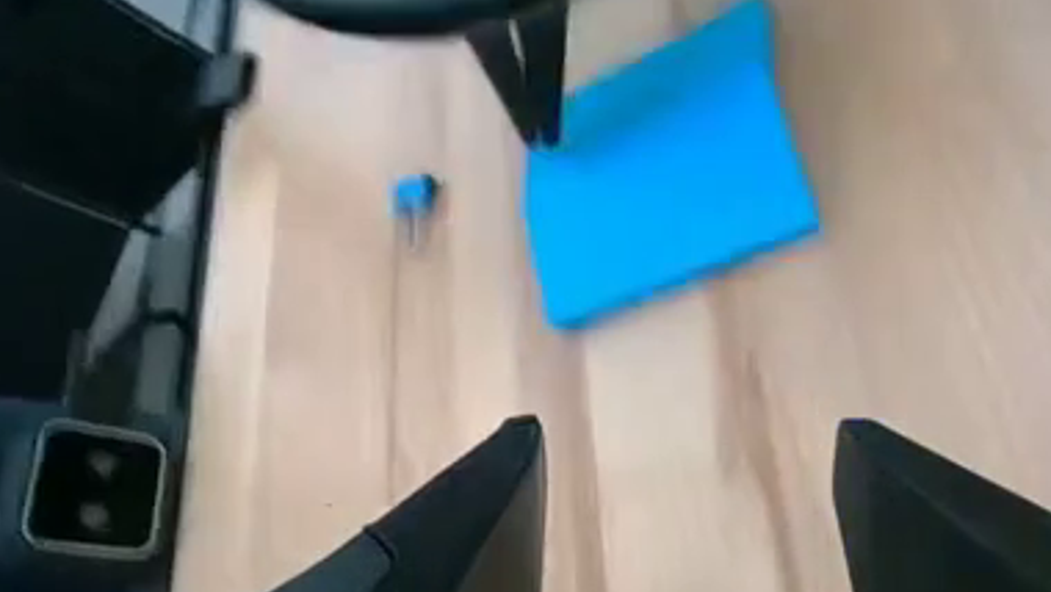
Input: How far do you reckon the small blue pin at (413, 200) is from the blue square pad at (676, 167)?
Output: about 10.3 cm
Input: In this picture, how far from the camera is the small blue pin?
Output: about 29.8 cm
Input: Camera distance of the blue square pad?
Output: about 23.7 cm
